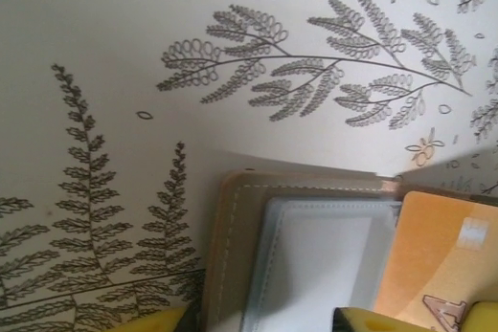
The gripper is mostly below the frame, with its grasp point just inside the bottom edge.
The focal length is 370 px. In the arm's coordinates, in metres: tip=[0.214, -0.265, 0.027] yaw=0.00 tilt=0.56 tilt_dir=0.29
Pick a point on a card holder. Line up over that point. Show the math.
Card holder: pixel (324, 247)
Spot straight below the gripper: (243, 302)
Offset right in the picture ≈ 0.027 m
Offset up in the picture ≈ 0.010 m
Picture right, in the arm's axes = (cos(yaw), sin(yaw)) = (cos(0.00), sin(0.00)) = (1.000, 0.000)
Picture up, in the arm's axes = (-sin(yaw), cos(yaw)) = (0.000, 1.000)
Move = offset right × picture right + offset up × picture up = 0.027 × (1.000, 0.000) + 0.010 × (0.000, 1.000) = (0.027, 0.010) m
New position = tip + move = (0.214, -0.265) + (0.027, 0.010) = (0.241, -0.255) m
Distance to move = √(0.027² + 0.010²) = 0.029 m
Lined up to begin with (within 0.02 m)? 0.029 ≥ 0.02, so no
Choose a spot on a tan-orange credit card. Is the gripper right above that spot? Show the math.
Tan-orange credit card: pixel (462, 254)
Spot straight below the gripper: (243, 302)
Offset right in the picture ≈ 0.073 m
Offset up in the picture ≈ 0.002 m
Picture right, in the arm's axes = (cos(yaw), sin(yaw)) = (cos(0.00), sin(0.00)) = (1.000, 0.000)
Picture up, in the arm's axes = (-sin(yaw), cos(yaw)) = (0.000, 1.000)
Move = offset right × picture right + offset up × picture up = 0.073 × (1.000, 0.000) + 0.002 × (0.000, 1.000) = (0.073, 0.002) m
New position = tip + move = (0.214, -0.265) + (0.073, 0.002) = (0.287, -0.263) m
Distance to move = √(0.073² + 0.002²) = 0.073 m
Lined up (within 0.02 m)? 0.073 ≥ 0.02, so no
